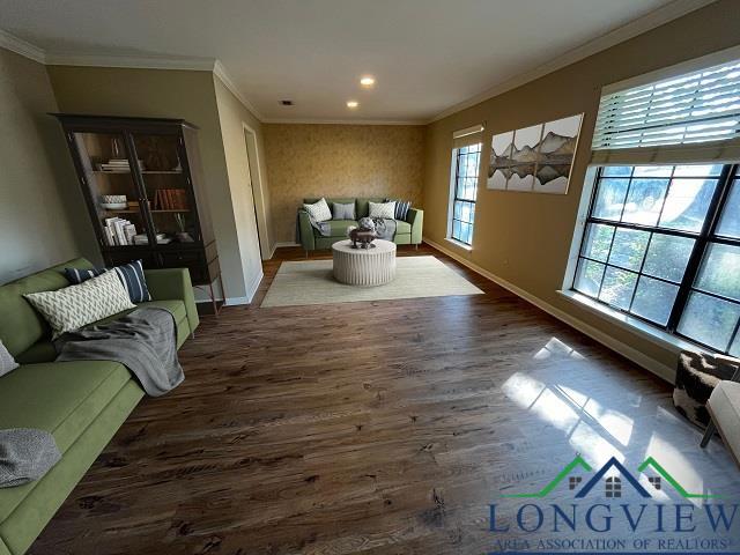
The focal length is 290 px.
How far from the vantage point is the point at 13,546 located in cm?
100

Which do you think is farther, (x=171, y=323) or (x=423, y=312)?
(x=423, y=312)

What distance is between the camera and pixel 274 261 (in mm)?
5098

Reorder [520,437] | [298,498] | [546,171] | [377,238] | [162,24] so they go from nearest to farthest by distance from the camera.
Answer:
[298,498] < [520,437] < [162,24] < [546,171] < [377,238]

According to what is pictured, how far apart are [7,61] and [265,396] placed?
3.19 m

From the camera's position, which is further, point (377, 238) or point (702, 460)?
point (377, 238)

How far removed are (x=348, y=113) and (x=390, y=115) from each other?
2.51 ft

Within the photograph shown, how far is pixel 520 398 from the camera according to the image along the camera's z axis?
1908 millimetres

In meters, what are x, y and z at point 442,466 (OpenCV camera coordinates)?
(0.37, 0.96, 1.47)

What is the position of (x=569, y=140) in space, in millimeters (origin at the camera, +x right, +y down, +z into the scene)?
(1858, -1276, 2697)

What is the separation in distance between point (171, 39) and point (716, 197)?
4.01 meters

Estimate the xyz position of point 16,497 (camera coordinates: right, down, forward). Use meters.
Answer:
(-1.26, 0.79, 1.04)

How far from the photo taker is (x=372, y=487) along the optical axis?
1.38 metres

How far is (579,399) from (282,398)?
77.0 inches

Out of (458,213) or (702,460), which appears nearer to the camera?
(702,460)

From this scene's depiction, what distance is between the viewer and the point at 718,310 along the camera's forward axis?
1.90 meters

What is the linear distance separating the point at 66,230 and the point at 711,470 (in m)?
4.86

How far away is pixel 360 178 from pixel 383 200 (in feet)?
2.25

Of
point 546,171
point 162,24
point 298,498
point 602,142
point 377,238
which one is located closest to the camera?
point 298,498

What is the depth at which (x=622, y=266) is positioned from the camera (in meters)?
2.46

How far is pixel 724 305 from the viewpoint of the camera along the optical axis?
1.87 metres

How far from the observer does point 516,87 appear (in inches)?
130

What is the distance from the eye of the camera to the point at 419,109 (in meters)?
4.83
